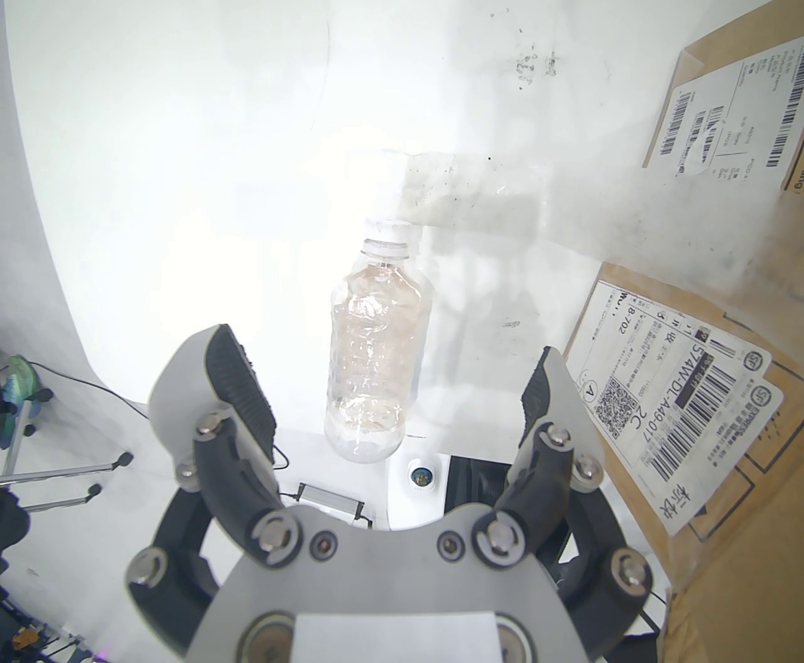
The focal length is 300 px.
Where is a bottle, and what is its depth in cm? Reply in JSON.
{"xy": [378, 304], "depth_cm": 18.8}
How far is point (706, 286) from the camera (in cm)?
13.0
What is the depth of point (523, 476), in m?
0.074
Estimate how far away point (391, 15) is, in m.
0.166
